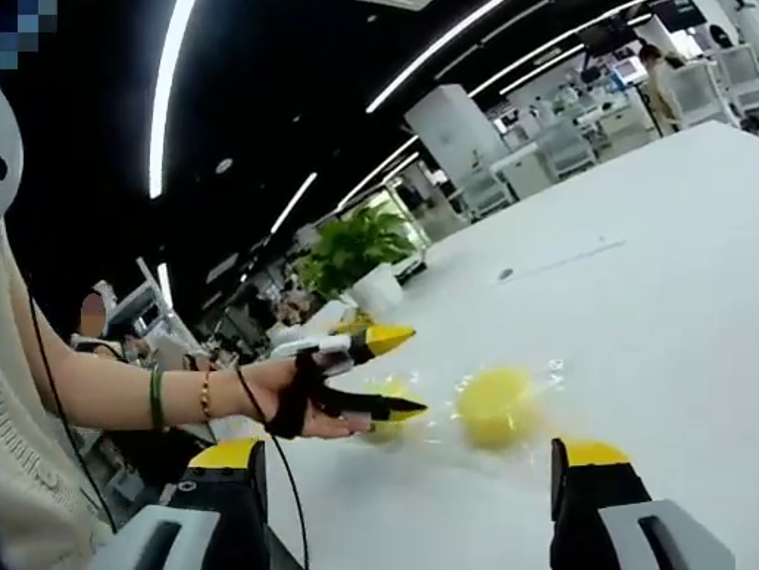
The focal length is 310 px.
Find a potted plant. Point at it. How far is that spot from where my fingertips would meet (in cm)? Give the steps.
Where the fingertips would meet: pixel (433, 434), depth ≈ 12.8 cm
Potted plant: pixel (355, 252), depth ≈ 86.4 cm
Forward = object depth - fingertip depth = 86.4 - 12.8 = 73.6 cm
Right of the fingertips ≈ -16.0 cm
Down from the fingertips ≈ -21.1 cm
Straight-line distance = √(forward² + right² + down²) = √(73.6² + (-16.0)² + (-21.1)²) = 78.2 cm
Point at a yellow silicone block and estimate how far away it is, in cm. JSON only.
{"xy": [499, 411], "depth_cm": 25.8}
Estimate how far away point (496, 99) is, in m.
5.04
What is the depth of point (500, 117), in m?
5.13
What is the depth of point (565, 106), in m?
4.34
